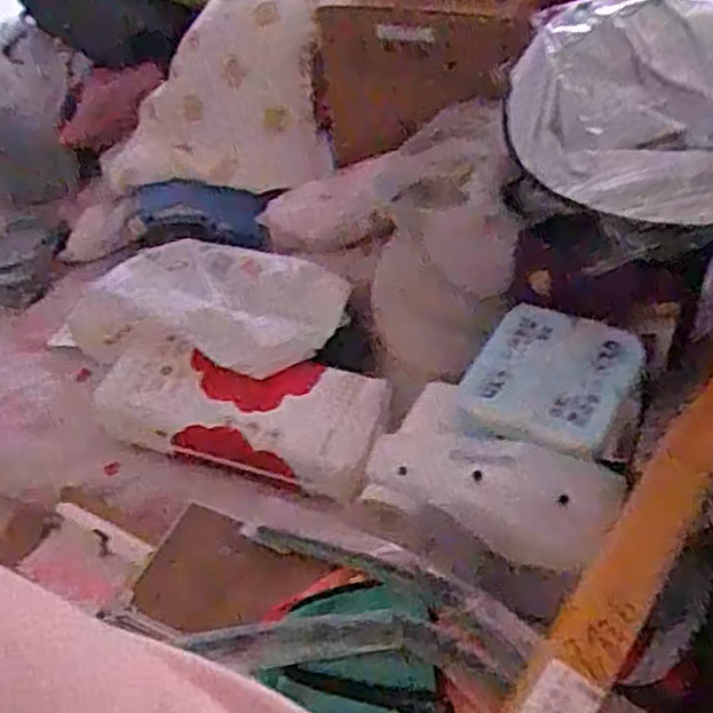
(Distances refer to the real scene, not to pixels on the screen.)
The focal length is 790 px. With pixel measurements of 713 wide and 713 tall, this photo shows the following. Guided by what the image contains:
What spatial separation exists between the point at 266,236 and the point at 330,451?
45.6 centimetres

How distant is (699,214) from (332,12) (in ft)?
2.17

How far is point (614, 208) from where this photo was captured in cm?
104.0

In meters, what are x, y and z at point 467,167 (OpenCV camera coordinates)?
(0.161, -0.274, 1.151)

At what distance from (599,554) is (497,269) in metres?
0.44

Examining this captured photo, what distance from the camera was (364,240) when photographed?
1.33 metres

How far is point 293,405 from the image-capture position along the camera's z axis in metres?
1.16

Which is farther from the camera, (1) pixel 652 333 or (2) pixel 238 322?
(2) pixel 238 322

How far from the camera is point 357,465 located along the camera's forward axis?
112.7cm

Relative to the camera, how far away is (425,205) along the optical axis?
1.17m

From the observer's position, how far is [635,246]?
1.03 metres

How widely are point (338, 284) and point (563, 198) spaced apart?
1.322 feet

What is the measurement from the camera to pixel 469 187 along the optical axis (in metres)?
1.15

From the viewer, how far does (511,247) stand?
3.696 ft

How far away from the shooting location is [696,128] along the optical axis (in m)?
1.01

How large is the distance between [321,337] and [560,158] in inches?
17.90

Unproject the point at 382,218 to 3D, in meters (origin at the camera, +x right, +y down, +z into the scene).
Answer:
(0.041, -0.218, 1.245)

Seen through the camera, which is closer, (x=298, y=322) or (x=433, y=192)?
(x=433, y=192)

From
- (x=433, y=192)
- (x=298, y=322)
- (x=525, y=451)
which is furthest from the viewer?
(x=298, y=322)

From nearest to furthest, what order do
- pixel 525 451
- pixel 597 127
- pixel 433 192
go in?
pixel 525 451, pixel 597 127, pixel 433 192

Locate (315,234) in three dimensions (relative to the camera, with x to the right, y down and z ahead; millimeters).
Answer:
(-73, -216, 1394)

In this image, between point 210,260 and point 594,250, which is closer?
point 594,250

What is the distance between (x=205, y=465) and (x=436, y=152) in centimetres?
58.3
